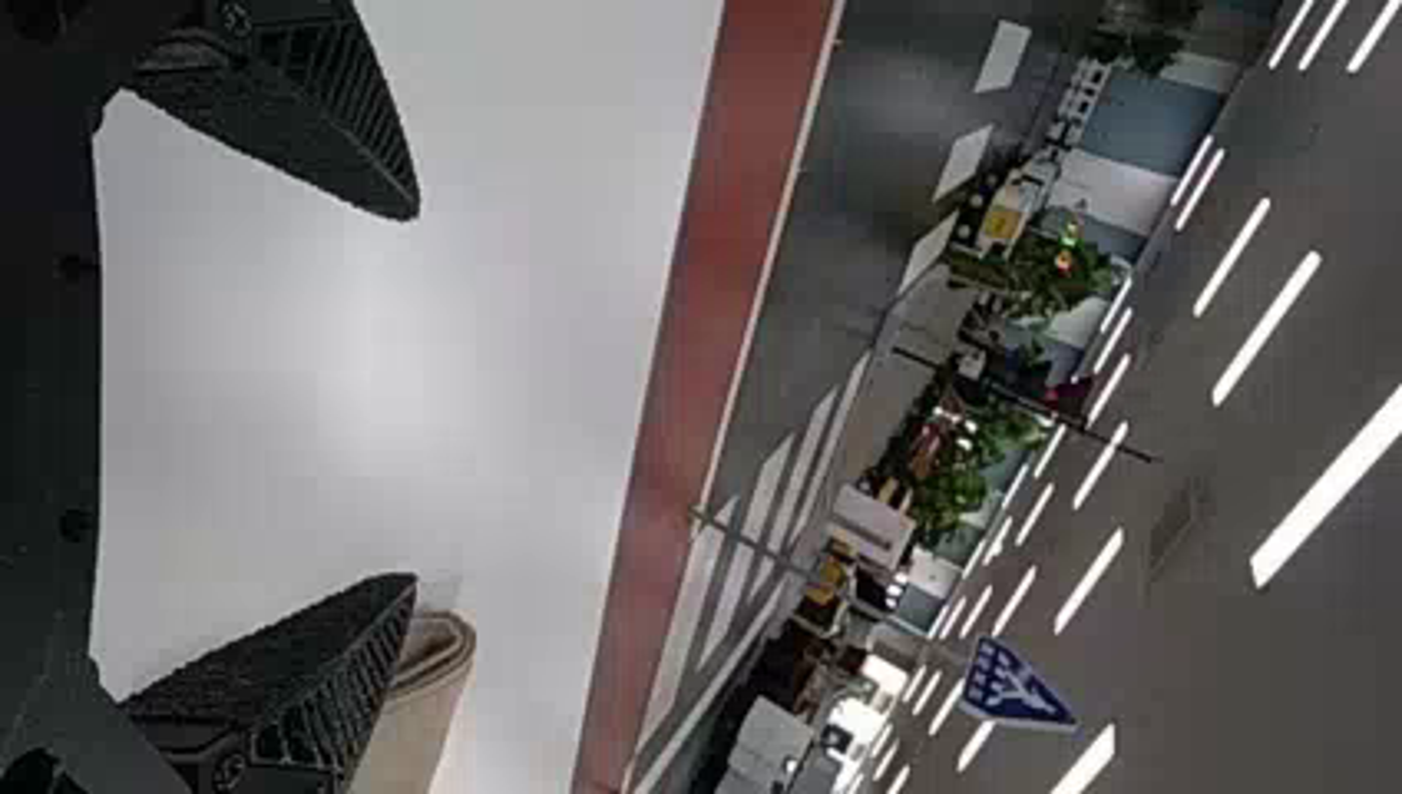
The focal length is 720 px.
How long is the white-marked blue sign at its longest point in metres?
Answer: The span of the white-marked blue sign along its longest direction is 0.48 m.
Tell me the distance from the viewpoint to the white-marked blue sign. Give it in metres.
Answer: In camera coordinates, the white-marked blue sign has a depth of 3.22 m.
